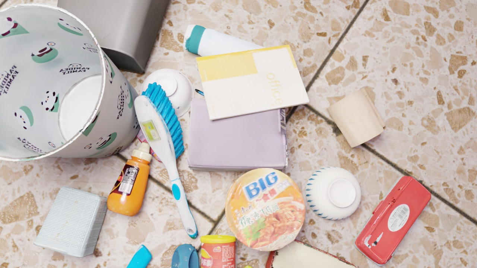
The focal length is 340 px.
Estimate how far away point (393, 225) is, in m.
0.722
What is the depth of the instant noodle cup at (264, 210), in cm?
68.0
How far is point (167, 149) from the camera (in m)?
0.661
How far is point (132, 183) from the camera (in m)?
0.654
